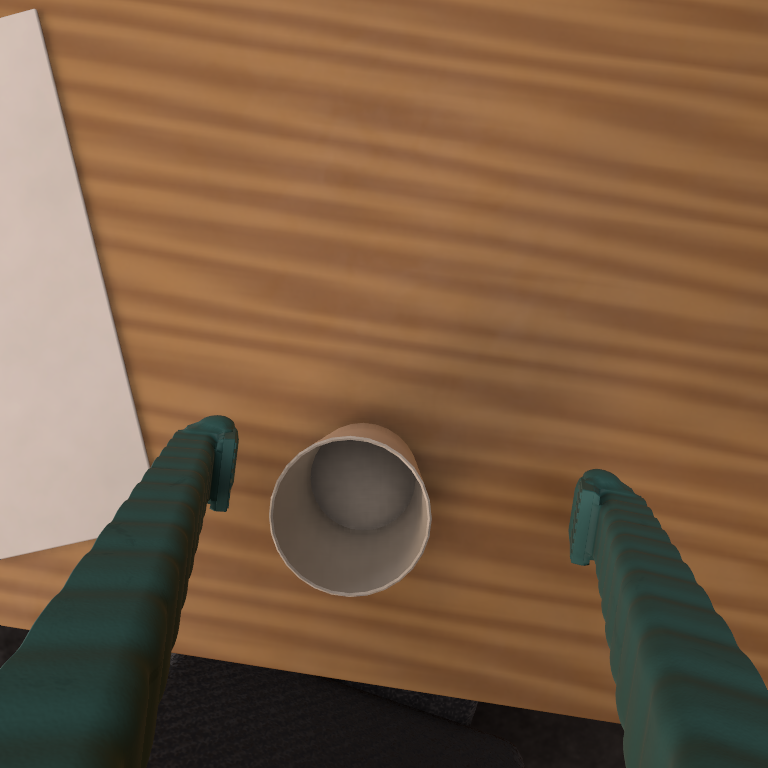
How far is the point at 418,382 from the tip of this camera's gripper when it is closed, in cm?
7.8

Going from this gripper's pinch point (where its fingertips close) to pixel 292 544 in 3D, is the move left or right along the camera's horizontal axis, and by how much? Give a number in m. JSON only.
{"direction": "left", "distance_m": 0.061}

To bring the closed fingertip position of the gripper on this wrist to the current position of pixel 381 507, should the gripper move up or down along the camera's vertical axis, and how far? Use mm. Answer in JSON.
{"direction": "down", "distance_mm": 28}

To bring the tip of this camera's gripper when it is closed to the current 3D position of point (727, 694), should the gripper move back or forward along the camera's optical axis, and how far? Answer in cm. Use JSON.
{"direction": "back", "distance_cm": 20.2}

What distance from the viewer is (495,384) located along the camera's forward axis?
1.138ft

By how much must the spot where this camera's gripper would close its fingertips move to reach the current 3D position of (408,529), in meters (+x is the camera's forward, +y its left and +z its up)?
(0.012, -0.004, -0.031)

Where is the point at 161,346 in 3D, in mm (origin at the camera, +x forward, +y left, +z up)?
(354, 154, 26)

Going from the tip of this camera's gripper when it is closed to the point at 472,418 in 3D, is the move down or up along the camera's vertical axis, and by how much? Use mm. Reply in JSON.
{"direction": "up", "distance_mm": 33}

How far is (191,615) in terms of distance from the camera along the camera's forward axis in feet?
1.189

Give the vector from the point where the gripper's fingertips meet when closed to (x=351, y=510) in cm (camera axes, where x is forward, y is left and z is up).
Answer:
(5.3, 3.3, -3.0)

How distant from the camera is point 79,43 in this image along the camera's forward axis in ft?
1.136

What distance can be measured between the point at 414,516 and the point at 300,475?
75mm

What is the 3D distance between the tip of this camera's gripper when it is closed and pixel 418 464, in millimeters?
55

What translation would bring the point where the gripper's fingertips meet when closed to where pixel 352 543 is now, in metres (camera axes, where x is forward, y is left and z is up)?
(0.030, 0.031, -0.045)

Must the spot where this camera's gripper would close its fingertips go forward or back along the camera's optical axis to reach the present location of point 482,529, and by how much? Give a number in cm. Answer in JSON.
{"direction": "forward", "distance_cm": 5.4}

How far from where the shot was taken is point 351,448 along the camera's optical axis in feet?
1.143

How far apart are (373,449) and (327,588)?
0.344 feet

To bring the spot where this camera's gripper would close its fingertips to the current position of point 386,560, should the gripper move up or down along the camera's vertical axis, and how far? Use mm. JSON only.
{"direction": "down", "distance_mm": 44}

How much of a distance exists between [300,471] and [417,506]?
7.5 cm

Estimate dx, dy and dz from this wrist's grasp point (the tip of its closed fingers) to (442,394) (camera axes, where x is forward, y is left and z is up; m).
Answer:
(0.051, -0.029, 0.050)
